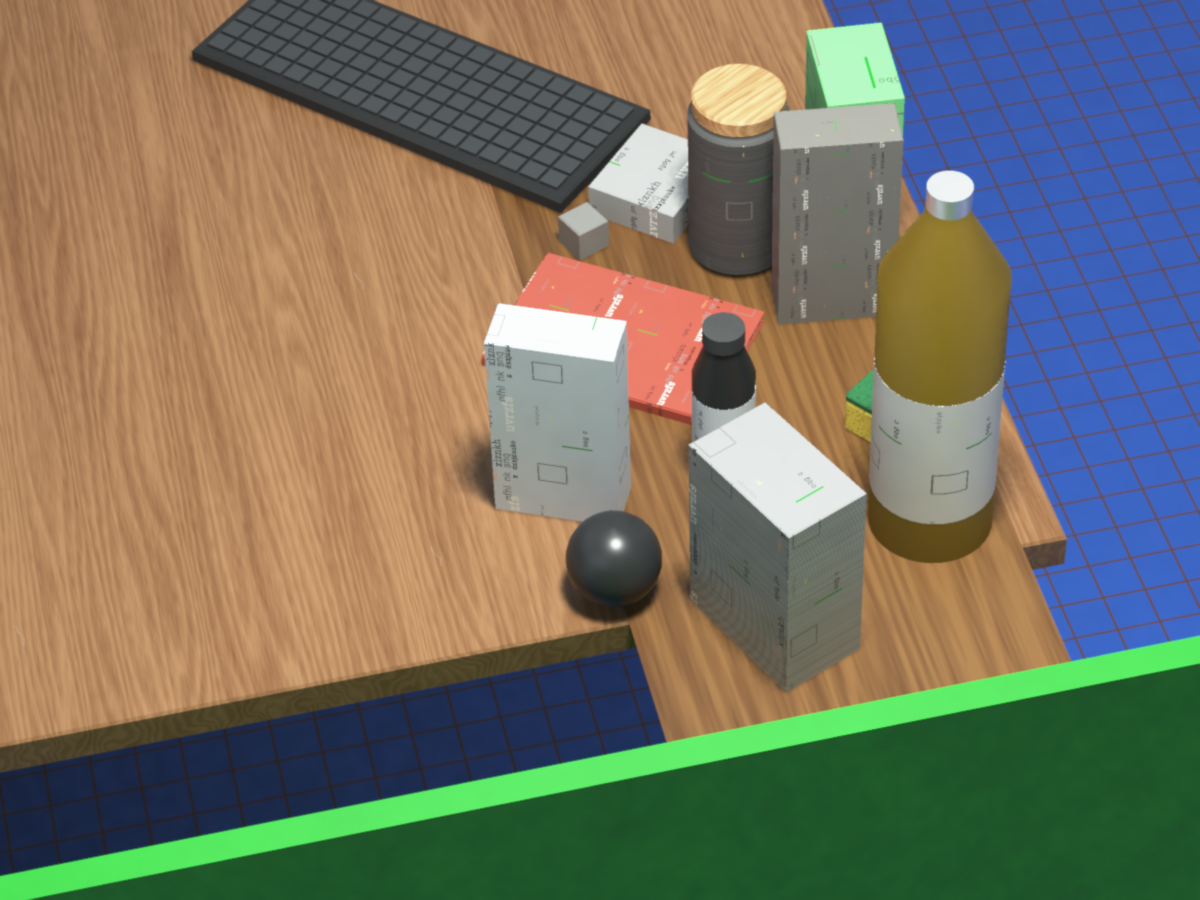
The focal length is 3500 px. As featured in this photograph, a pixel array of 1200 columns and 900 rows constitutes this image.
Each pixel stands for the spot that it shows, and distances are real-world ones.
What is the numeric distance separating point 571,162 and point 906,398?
486 mm

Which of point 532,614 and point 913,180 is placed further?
point 913,180

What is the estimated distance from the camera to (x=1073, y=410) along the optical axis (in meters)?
3.750

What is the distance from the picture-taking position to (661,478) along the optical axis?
2.506m

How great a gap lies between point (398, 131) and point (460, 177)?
0.065 metres

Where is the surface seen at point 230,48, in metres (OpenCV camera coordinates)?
(-0.299, -0.325, 2.831)

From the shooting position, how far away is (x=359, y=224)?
2.705 m

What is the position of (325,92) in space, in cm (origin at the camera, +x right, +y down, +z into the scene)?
(-21.9, -28.5, 279.0)

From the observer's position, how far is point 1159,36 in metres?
4.184

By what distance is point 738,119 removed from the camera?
2544mm

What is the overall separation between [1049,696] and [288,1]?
1.106 meters

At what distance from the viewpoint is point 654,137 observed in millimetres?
2723

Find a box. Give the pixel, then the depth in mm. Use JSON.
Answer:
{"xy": [776, 546], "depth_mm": 2273}

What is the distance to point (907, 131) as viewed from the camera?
407.5 centimetres

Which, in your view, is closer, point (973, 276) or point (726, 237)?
point (973, 276)

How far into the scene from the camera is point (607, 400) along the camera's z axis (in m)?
2.384

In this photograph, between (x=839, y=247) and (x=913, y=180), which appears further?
(x=913, y=180)

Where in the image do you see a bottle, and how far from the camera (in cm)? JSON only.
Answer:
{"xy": [938, 380], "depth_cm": 231.4}

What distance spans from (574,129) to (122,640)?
0.597m
